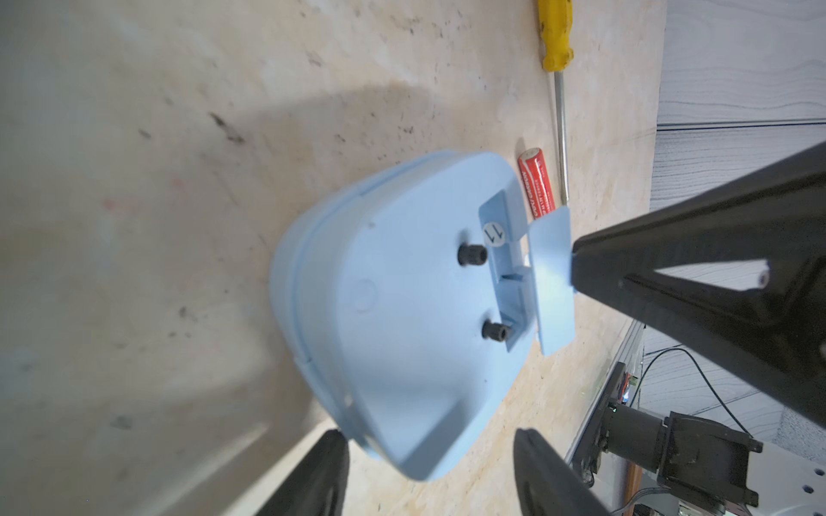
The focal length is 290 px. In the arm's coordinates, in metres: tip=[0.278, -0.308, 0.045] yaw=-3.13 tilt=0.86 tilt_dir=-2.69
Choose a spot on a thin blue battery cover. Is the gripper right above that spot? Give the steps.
Thin blue battery cover: pixel (552, 276)
Where the gripper would land: (423, 437)
Offset right in the picture ~ 0.032 m
Offset up in the picture ~ 0.050 m
Picture right, in the arm's axes = (cos(yaw), sin(yaw)) = (cos(-3.13), sin(-3.13)) = (-1.000, -0.012)
Picture up, in the arm's axes = (-sin(yaw), cos(yaw)) = (0.012, -1.000)
Move = offset right * picture right + offset up * picture up = 0.032 * (-1.000, -0.012) + 0.050 * (0.012, -1.000) = (-0.031, -0.050) m
Target = tip + move = (0.278, -0.308) + (-0.031, -0.050) = (0.247, -0.358) m
Distance to move = sqrt((-0.031)**2 + (-0.050)**2) = 0.059 m
Lined up (within 0.02 m)? 0.059 >= 0.02, so no
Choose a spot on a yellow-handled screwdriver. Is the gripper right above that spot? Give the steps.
Yellow-handled screwdriver: pixel (557, 35)
Where the gripper would land: (423, 437)
Offset right in the picture ~ 0.119 m
Offset up in the picture ~ 0.166 m
Picture right, in the arm's axes = (cos(yaw), sin(yaw)) = (cos(-3.13), sin(-3.13)) = (-1.000, -0.012)
Picture up, in the arm's axes = (-sin(yaw), cos(yaw)) = (0.012, -1.000)
Move = offset right * picture right + offset up * picture up = 0.119 * (-1.000, -0.012) + 0.166 * (0.012, -1.000) = (-0.117, -0.167) m
Target = tip + move = (0.278, -0.308) + (-0.117, -0.167) = (0.161, -0.475) m
Distance to move = sqrt((-0.117)**2 + (-0.167)**2) = 0.204 m
Lined up (within 0.02 m)? 0.204 >= 0.02, so no
